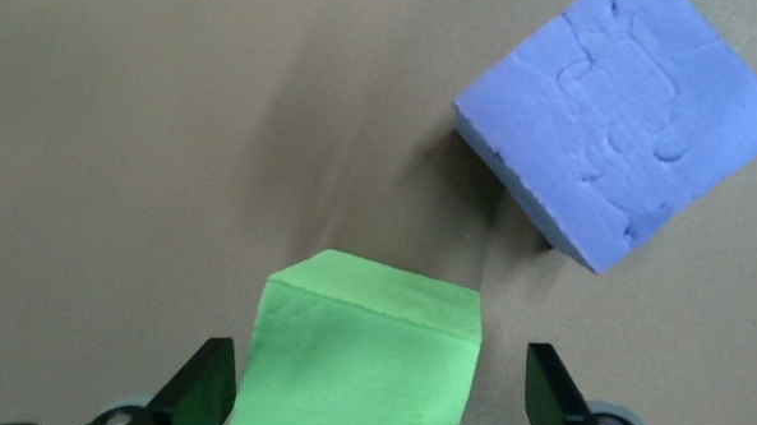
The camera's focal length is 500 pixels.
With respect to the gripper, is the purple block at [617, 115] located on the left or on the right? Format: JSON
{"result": "right"}
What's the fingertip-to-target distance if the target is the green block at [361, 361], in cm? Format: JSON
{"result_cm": 3.7}
